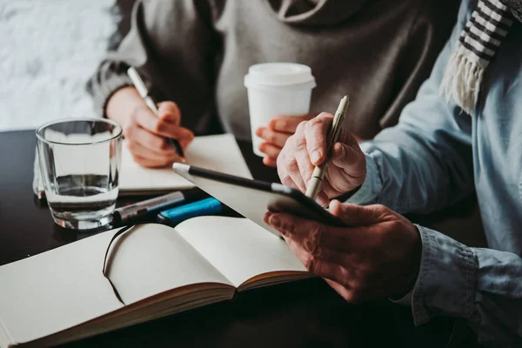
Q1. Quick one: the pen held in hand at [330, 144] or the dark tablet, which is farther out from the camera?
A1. the pen held in hand

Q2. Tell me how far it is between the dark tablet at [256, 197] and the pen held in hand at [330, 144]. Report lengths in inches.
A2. 5.9 inches

